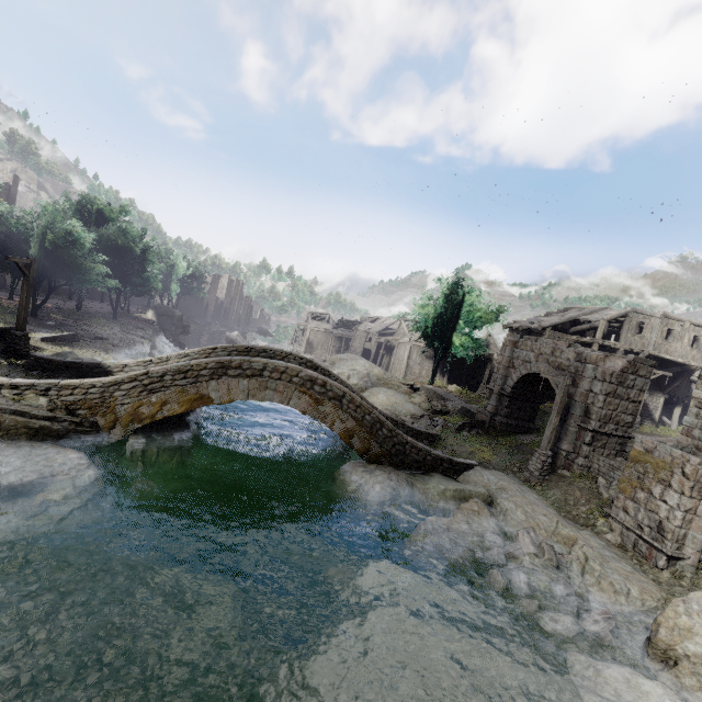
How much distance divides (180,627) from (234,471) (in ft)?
24.4

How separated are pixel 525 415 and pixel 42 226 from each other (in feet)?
120

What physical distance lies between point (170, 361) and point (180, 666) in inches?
481

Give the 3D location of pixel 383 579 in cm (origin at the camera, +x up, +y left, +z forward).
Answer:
(-664, -94, 1020)

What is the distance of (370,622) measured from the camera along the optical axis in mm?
8727

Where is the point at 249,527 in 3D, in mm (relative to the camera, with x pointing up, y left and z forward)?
(-5784, 3333, 11531)

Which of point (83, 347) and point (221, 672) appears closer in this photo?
point (221, 672)

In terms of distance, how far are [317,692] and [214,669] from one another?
210 cm

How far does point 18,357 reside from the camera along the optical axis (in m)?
16.7

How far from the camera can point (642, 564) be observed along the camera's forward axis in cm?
1132

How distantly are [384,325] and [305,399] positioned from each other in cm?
4863

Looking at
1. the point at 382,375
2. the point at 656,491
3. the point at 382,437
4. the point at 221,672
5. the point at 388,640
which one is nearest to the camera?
the point at 221,672

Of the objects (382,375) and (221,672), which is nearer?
(221,672)

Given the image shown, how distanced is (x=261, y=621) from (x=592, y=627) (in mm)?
8381

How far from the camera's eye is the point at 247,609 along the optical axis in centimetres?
849

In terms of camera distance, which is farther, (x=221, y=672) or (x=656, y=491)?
(x=656, y=491)

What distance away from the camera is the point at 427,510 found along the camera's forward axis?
13766mm

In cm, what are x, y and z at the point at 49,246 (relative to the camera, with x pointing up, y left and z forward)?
(787, 2261, 2636)

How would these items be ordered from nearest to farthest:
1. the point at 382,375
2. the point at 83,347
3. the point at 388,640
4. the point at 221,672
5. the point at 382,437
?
the point at 221,672
the point at 388,640
the point at 382,437
the point at 83,347
the point at 382,375

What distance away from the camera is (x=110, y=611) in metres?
7.65

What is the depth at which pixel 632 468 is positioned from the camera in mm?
12508

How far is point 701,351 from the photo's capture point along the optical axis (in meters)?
25.9

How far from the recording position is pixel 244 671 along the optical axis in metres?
7.08
